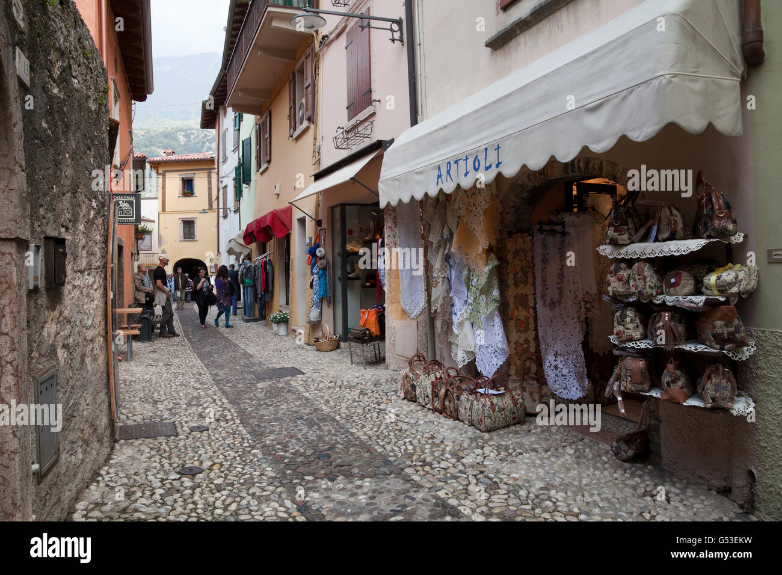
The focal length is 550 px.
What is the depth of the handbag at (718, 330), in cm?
308.2
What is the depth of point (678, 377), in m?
3.34
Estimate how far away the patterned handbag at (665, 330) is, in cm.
329.5
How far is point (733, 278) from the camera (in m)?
3.07
